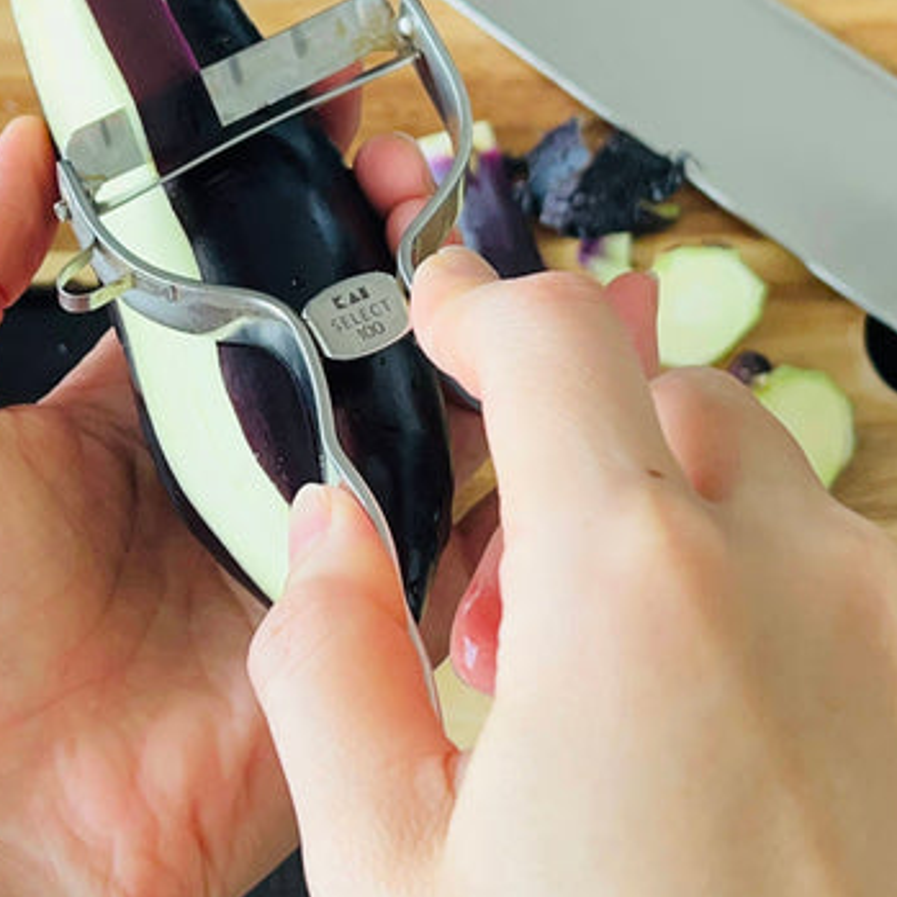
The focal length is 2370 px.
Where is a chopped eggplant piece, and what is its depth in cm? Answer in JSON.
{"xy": [597, 183], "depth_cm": 53.9}
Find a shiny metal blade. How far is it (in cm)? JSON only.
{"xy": [638, 21], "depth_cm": 54.1}
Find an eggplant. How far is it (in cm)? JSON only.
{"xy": [219, 227], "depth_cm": 43.6}
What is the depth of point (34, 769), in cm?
47.5
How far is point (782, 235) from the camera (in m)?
0.537
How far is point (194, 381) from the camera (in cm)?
43.8
